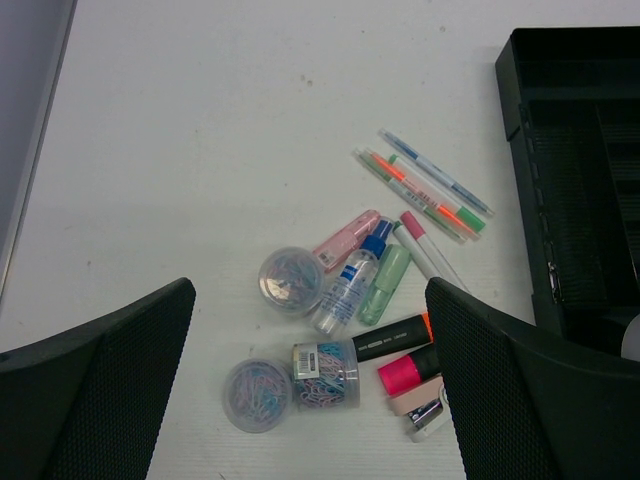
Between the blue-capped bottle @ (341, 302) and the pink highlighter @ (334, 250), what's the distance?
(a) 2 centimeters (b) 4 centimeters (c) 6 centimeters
(c) 6 centimeters
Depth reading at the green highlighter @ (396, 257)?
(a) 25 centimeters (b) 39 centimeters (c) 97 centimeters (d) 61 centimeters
(b) 39 centimeters
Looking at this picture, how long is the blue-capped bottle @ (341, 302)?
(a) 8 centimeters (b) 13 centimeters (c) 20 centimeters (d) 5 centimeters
(b) 13 centimeters
